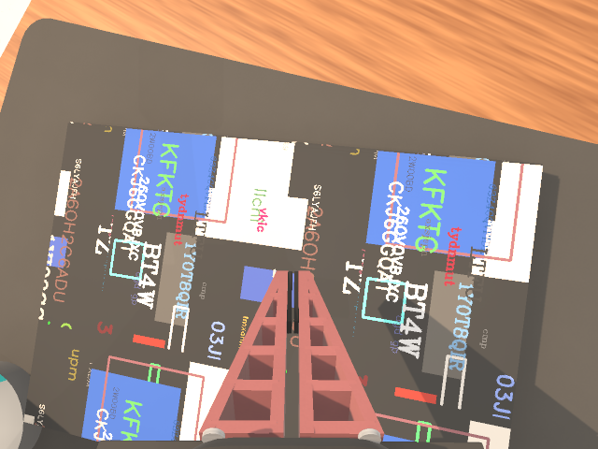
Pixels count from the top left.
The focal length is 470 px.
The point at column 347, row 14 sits 9.6 inches from the camera.
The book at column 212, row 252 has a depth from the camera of 9.3 inches.
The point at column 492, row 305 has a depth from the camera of 8.1 inches.
